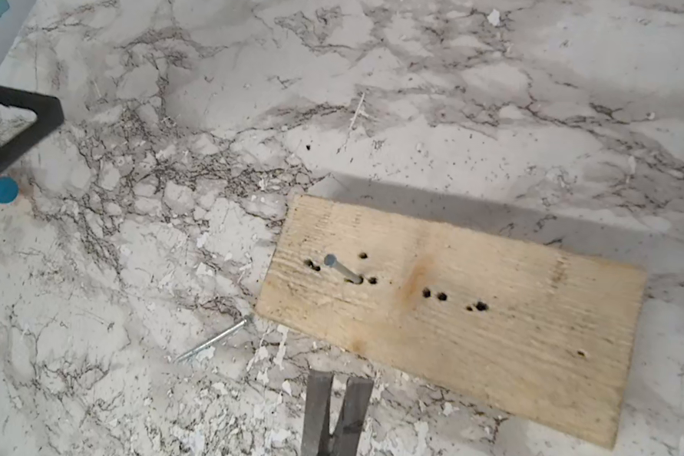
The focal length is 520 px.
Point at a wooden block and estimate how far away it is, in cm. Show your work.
Pixel: (505, 318)
Edge pixels: (281, 234), (630, 360)
Span in the image = sqrt((630 - 281)^2 + (360 - 234)^2) = 371 px
Real span: about 19.6 cm
Depth = focal length * real span / span in the image = 520 * 19.6 / 371 = 27.5 cm
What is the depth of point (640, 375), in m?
0.260
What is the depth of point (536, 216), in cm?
30.7
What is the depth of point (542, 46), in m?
0.342
